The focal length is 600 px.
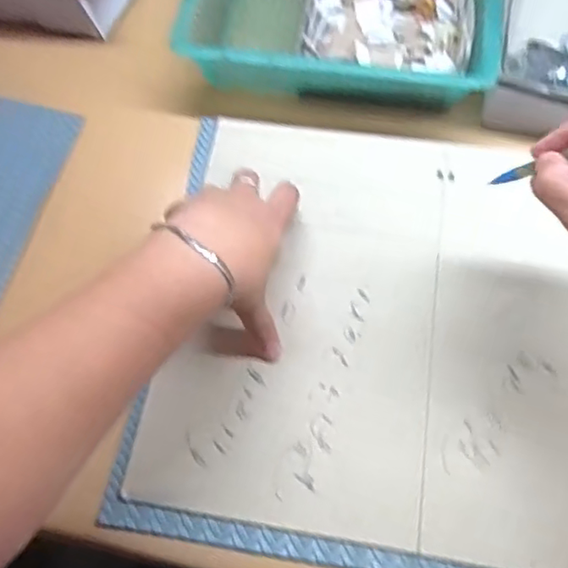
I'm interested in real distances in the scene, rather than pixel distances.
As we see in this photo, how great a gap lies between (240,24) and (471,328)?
330mm

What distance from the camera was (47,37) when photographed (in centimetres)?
53.2

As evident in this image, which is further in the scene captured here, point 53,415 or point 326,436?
point 326,436

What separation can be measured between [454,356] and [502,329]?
0.038m

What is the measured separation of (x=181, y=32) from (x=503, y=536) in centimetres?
41.8

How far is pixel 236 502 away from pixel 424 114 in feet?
1.089

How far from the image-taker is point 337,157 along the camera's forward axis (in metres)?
0.476

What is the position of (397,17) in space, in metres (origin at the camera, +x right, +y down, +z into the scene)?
(0.099, -0.233, 0.514)

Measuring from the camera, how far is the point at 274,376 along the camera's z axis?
40.8 centimetres

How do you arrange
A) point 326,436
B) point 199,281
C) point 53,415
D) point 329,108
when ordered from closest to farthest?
1. point 53,415
2. point 199,281
3. point 326,436
4. point 329,108

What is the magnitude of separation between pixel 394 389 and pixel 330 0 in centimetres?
33.7

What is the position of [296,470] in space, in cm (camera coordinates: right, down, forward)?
(0.8, 11.7, 38.4)

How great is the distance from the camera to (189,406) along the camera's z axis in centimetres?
39.9

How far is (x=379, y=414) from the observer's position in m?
0.398

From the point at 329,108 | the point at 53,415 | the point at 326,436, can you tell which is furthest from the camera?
the point at 329,108

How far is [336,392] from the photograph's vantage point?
404 mm

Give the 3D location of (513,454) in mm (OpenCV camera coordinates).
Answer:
(146, 108, 385)

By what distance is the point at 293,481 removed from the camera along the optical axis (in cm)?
38.1

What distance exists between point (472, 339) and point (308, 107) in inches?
9.33

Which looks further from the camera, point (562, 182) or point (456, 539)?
point (456, 539)

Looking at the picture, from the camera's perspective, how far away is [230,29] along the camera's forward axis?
52.3 cm

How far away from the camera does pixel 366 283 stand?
17.07 inches

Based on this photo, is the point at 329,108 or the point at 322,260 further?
the point at 329,108
